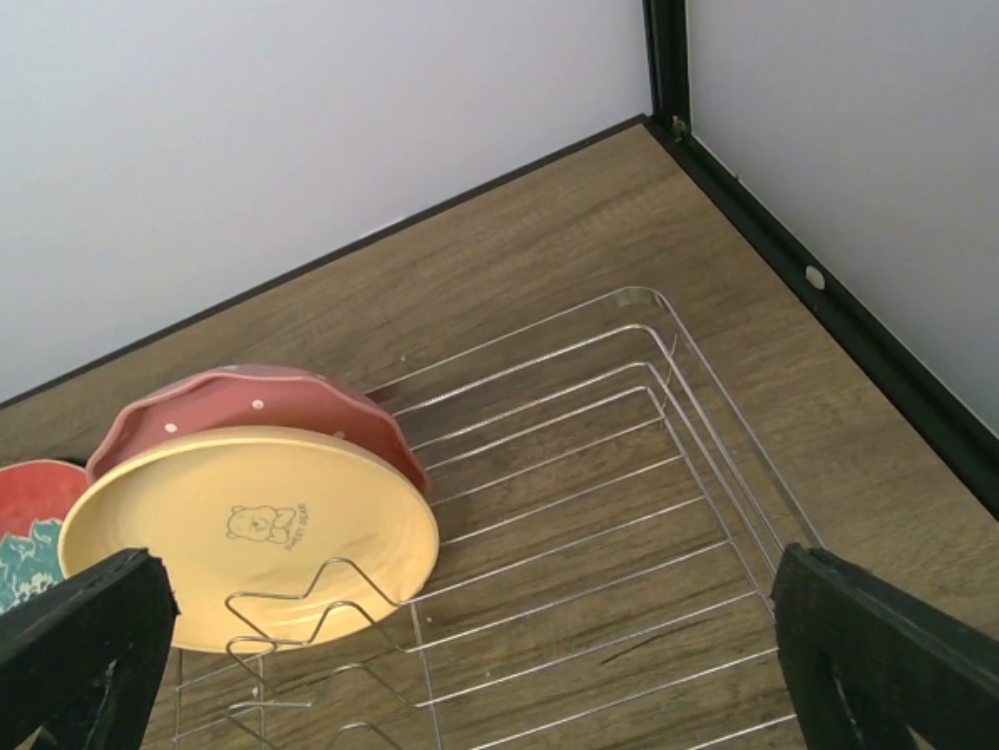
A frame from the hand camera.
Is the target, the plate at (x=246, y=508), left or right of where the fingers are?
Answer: In the photo, the plate at (x=246, y=508) is found to the left of the gripper.
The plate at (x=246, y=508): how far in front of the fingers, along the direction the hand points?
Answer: The approach depth from the fingertips to the plate at (x=246, y=508) is about 220 mm.
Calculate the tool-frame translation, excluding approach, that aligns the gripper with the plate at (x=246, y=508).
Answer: Aligning the claw with the plate at (x=246, y=508) in the gripper's frame takes 124 mm to the left and 161 mm down.
